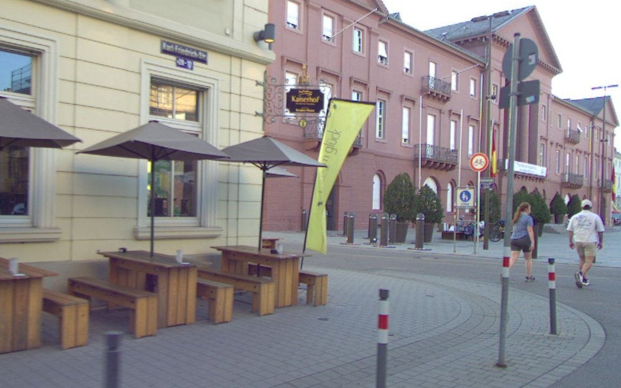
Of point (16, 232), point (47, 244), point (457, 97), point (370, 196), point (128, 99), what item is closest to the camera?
point (16, 232)

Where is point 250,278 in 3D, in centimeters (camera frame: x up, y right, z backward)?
(-139, -104, -951)

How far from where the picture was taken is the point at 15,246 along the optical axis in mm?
6575

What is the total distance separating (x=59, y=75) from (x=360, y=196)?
31.3 m

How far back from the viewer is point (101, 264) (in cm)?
748

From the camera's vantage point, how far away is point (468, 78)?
5110 centimetres

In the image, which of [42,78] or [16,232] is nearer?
[16,232]

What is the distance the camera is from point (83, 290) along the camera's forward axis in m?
6.70

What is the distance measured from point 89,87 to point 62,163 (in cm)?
111

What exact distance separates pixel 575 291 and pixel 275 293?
246 inches

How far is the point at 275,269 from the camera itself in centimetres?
812

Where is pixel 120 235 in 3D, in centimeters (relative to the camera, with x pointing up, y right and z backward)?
(-58, -273, -777)

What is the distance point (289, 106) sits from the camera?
10.2 m

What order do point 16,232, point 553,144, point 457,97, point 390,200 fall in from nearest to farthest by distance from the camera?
point 16,232 → point 390,200 → point 457,97 → point 553,144

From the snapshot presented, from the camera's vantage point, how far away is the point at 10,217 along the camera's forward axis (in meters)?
6.69

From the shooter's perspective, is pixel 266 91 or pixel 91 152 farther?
pixel 266 91

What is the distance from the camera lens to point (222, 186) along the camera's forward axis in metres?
9.37

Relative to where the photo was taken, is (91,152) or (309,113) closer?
(91,152)

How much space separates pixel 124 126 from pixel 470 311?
18.9ft

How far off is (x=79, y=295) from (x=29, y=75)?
10.3 ft

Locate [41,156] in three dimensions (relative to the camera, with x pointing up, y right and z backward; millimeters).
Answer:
(475, -3486, -6872)

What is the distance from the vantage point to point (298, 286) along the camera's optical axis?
8497mm

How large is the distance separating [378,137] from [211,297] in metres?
33.9
